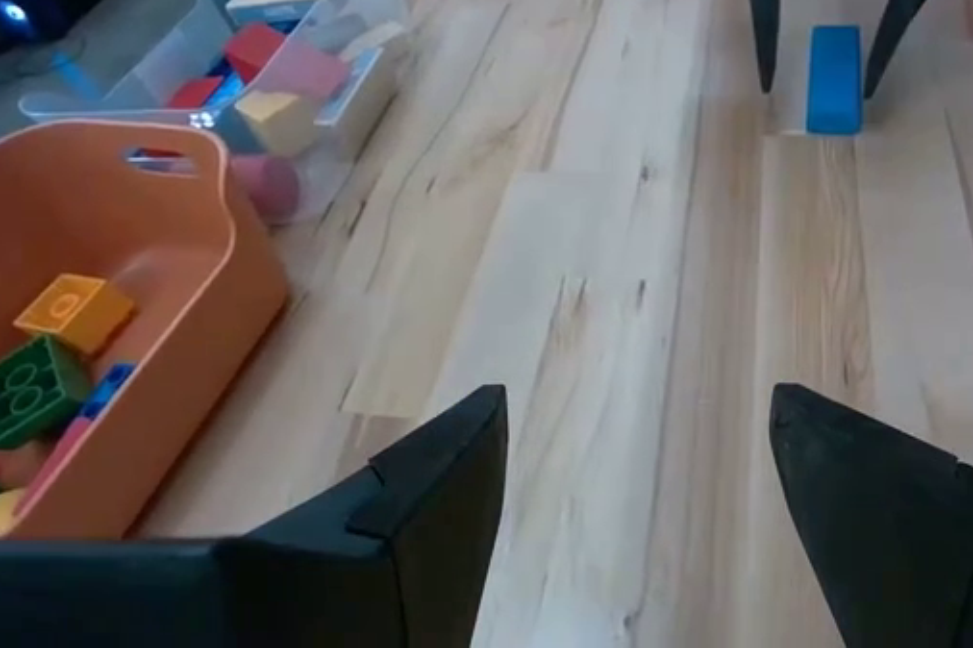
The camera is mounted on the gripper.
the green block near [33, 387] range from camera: 26.6 cm
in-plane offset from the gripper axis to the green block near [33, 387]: 24.7 cm to the left and 6.8 cm down
